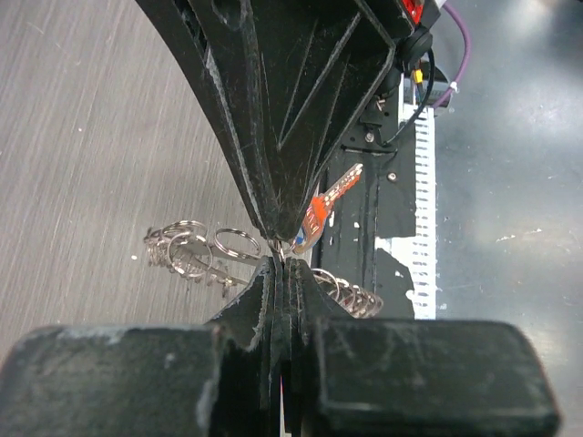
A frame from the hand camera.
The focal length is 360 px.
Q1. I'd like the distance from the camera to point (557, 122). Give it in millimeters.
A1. 451 millimeters

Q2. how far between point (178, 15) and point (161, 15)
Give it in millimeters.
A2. 8 millimeters

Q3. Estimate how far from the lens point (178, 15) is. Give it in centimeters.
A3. 9.7 centimeters

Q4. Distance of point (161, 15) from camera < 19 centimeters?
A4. Yes

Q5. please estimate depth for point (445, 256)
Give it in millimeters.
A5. 398 millimeters

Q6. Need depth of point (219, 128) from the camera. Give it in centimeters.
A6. 11.7 centimeters

